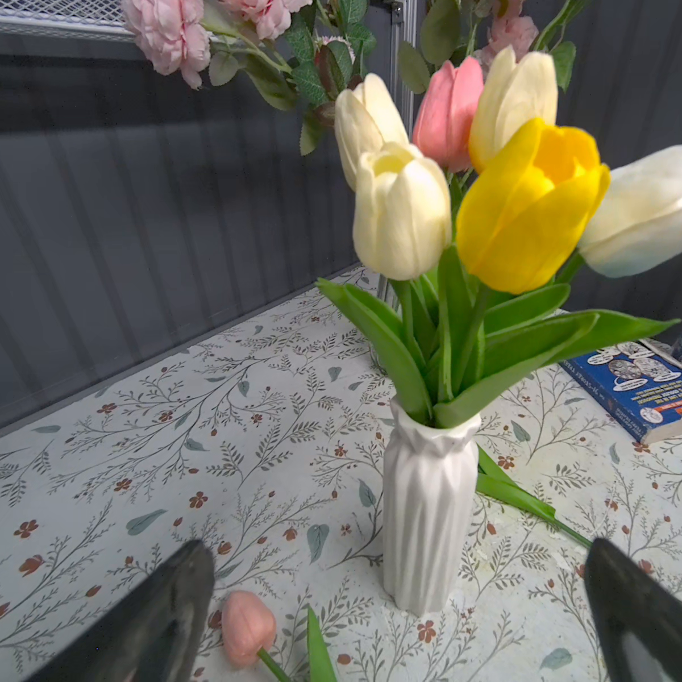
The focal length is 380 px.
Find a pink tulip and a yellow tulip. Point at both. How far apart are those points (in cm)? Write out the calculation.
Pink tulip: at (249, 623), depth ≈ 26.2 cm
Yellow tulip: at (537, 192), depth ≈ 9.4 cm
Gap across the image ≈ 25.5 cm
Depth gap = 26.2 - 9.4 = 16.8 cm
Distance = √(gap across the image² + depth gap²) = √(25.5² + 16.8²) = 30.5 cm
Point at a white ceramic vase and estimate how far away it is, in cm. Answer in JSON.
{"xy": [431, 458], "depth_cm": 21.2}
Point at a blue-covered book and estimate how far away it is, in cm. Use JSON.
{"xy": [658, 399], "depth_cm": 46.1}
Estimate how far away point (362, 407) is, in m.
0.473
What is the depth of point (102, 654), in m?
0.062
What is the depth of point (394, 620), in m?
0.291
